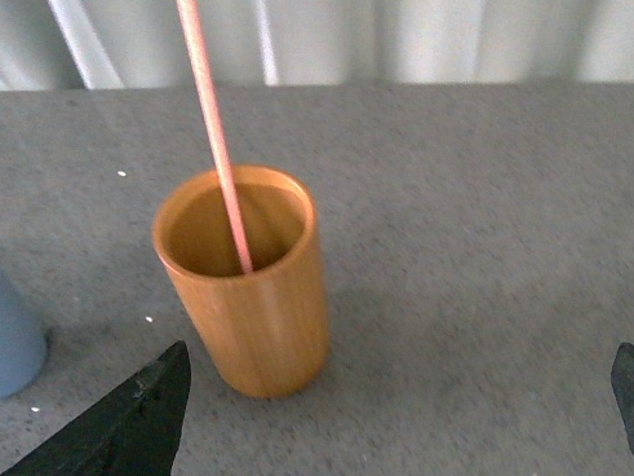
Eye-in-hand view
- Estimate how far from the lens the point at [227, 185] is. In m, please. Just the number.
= 0.276
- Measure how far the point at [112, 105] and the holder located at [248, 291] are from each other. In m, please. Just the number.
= 0.403
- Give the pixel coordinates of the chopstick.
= [212, 119]
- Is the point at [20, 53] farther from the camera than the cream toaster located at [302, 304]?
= Not in frame.
